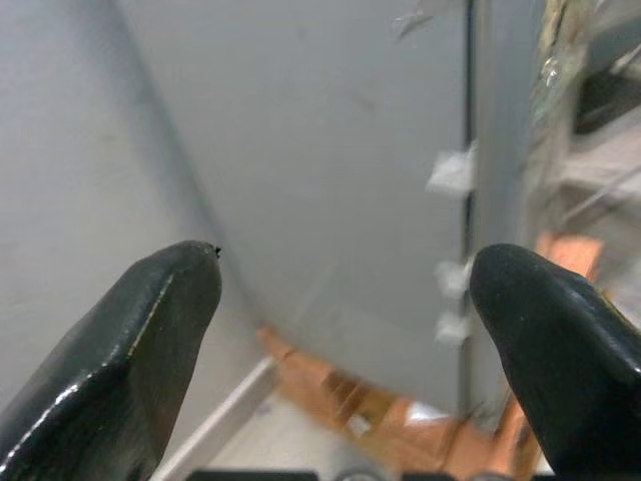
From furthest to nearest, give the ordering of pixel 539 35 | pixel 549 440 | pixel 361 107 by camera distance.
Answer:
pixel 361 107, pixel 539 35, pixel 549 440

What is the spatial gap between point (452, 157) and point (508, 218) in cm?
7.3

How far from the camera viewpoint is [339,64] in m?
0.34

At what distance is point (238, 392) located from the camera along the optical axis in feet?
2.84

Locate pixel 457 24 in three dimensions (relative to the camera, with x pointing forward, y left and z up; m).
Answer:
(0.267, -0.087, 0.141)

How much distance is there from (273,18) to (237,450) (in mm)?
815

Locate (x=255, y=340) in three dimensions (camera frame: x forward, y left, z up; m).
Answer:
(0.873, 0.146, -0.215)

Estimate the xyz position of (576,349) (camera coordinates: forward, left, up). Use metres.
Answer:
(0.066, -0.041, -0.018)

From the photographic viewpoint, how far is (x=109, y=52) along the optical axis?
1.739 ft

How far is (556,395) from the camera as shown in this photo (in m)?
0.07

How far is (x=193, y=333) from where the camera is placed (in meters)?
0.09

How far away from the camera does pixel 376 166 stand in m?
0.38

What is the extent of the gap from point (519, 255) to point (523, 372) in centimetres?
2.4

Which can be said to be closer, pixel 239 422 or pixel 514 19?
pixel 514 19

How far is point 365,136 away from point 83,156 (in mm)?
396

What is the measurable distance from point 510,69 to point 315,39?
0.503ft

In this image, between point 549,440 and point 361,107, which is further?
point 361,107

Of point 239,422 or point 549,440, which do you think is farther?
point 239,422

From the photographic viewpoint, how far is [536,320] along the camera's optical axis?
3.02 inches

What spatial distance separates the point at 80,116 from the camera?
1.723ft

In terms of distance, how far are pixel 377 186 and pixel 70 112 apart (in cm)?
40.7

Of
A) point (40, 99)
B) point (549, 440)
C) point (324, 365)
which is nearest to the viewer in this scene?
point (549, 440)

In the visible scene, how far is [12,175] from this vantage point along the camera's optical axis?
1.597 feet
